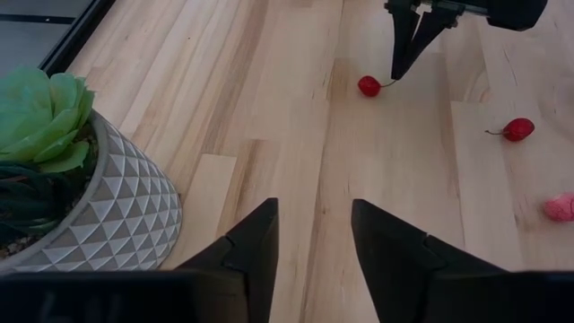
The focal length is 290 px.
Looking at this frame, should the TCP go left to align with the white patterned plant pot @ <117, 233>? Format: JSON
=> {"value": true}
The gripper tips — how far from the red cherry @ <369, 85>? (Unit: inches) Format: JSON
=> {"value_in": 10.4}
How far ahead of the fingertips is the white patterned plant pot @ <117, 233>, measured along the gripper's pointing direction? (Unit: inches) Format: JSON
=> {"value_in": 3.1}
